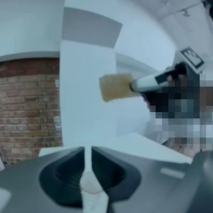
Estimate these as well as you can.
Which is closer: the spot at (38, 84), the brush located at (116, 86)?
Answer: brush located at (116, 86)
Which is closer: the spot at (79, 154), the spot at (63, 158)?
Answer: spot at (63, 158)
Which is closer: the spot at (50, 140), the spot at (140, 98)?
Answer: spot at (50, 140)
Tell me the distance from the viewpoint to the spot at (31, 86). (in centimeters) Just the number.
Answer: 43.7
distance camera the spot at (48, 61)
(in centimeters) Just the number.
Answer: 48.6
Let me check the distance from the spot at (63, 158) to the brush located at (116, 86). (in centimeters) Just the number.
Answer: 15.8
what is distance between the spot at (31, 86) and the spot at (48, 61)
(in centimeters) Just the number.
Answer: 25.0
